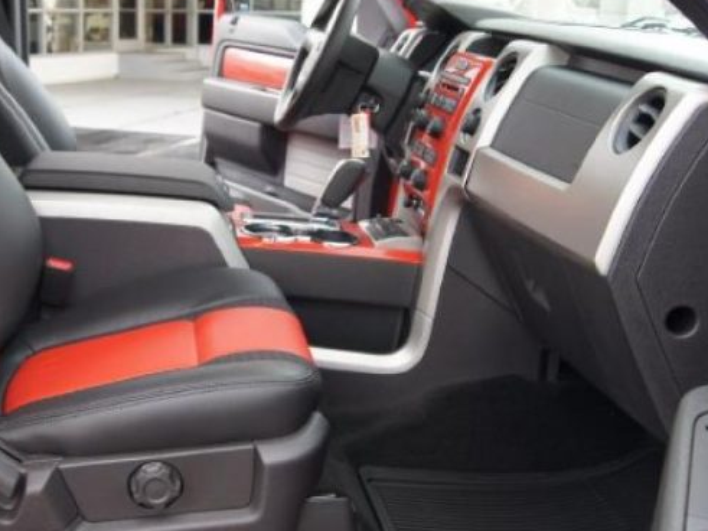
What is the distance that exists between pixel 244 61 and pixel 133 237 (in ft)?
6.93

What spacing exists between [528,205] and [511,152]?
202 millimetres

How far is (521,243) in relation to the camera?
7.31 ft

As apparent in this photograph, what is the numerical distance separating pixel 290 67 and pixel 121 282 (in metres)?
1.72

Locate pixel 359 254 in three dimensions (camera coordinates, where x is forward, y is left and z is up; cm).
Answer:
(272, -1, 3)

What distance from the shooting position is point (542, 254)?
2121 mm

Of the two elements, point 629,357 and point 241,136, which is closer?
point 629,357

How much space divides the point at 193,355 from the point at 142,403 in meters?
0.20

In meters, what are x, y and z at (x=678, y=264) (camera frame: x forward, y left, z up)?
(1.78, -0.51, 0.00)

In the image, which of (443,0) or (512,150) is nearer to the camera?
(512,150)

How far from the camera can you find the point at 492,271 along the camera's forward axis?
8.51ft

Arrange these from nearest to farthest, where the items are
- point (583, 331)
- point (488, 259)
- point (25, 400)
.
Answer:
point (25, 400)
point (583, 331)
point (488, 259)

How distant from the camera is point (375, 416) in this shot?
255 centimetres

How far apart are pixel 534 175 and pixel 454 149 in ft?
1.76

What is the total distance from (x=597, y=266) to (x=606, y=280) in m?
0.03

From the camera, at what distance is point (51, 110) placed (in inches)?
120

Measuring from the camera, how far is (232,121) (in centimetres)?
428

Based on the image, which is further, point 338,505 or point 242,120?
point 242,120

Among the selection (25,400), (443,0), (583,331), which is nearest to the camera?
(25,400)

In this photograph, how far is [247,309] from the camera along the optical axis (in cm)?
206

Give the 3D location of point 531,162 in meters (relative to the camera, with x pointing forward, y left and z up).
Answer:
(2.18, -0.35, 0.20)

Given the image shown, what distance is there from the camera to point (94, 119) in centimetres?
865

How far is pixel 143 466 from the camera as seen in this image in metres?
1.67
